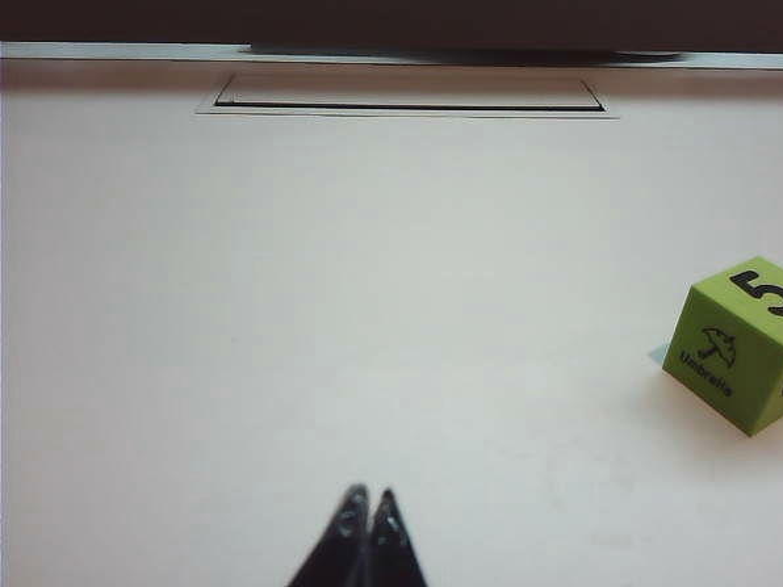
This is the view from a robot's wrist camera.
my fingertips and the green cube @ column 754, row 347, less than 32 cm apart? (Y/N)
Y
